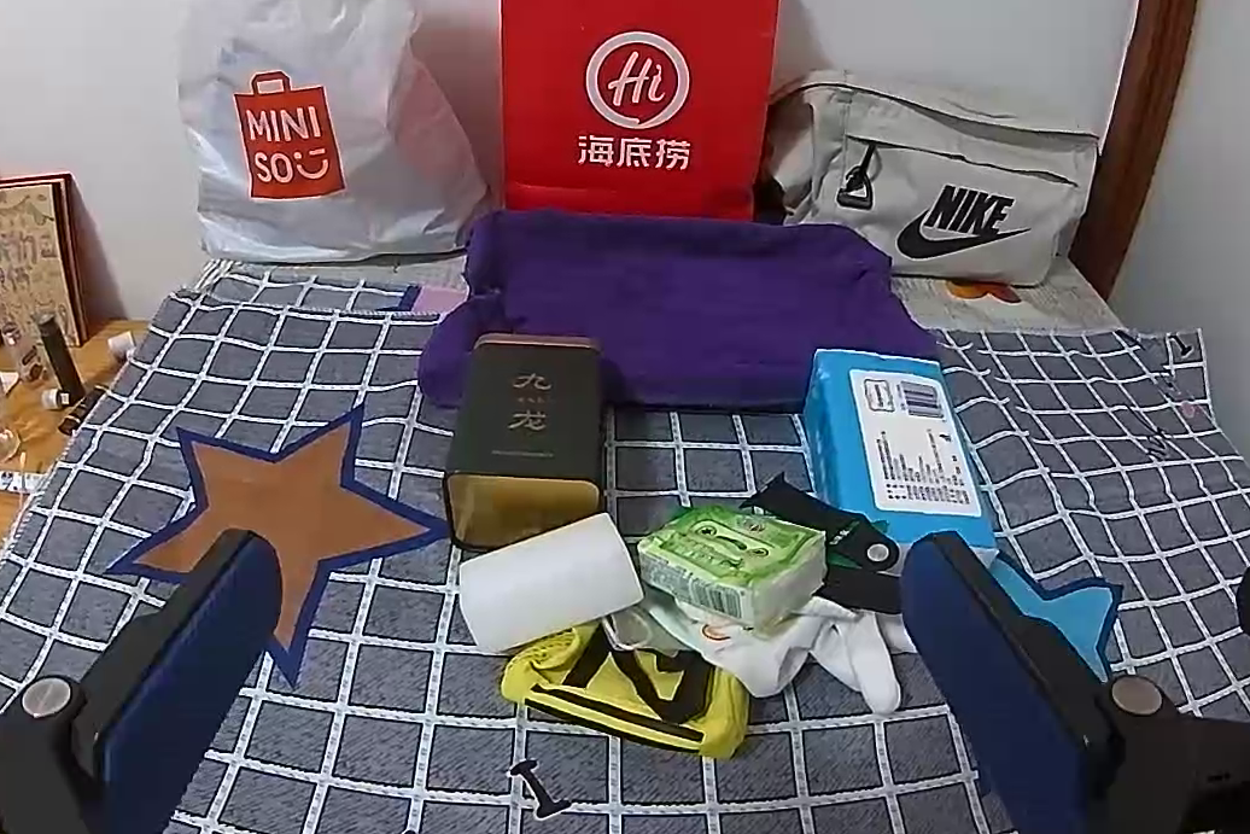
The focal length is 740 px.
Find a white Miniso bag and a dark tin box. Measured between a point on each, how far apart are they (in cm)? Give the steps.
White Miniso bag: pixel (304, 92), depth ≈ 49.8 cm
Dark tin box: pixel (527, 436), depth ≈ 37.5 cm
Difference in the image plane ≈ 28.9 cm
Depth difference = 49.8 − 37.5 = 12.3 cm
Distance = √(difference in the image plane² + depth difference²) = √(28.9² + 12.3²) = 31.4 cm
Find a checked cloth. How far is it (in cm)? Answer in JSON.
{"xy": [316, 707], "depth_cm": 29.8}
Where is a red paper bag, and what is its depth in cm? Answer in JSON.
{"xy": [636, 80], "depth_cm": 58.8}
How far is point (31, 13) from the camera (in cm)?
61.1
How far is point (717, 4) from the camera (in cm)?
55.1
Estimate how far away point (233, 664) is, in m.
0.088
